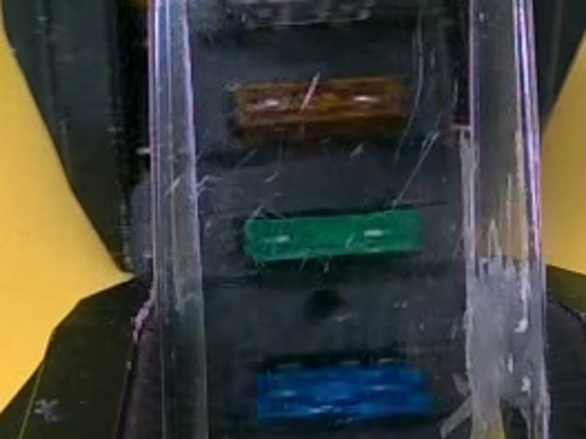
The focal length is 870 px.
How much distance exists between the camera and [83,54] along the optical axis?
0.11 metres

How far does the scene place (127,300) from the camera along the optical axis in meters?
0.09

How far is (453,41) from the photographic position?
0.320ft

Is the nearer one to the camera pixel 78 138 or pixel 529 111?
pixel 529 111

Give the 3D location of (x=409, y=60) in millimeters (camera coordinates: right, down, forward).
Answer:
(13, -18, 97)

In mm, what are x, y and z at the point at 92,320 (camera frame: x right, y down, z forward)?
(-20, 10, 84)

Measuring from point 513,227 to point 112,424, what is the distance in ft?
0.15

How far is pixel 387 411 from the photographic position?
0.09m

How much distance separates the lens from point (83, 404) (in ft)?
0.23

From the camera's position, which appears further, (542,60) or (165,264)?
(542,60)

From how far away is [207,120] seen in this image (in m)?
0.10

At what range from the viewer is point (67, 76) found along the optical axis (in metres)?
0.11

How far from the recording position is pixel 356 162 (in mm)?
97

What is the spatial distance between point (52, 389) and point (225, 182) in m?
0.03

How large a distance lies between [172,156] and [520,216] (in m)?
0.04

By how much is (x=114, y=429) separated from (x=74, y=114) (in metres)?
0.06

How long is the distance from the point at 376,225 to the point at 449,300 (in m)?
0.01

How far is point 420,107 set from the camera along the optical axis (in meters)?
0.10

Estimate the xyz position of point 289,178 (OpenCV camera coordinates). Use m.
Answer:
(0.000, -0.005, 0.097)
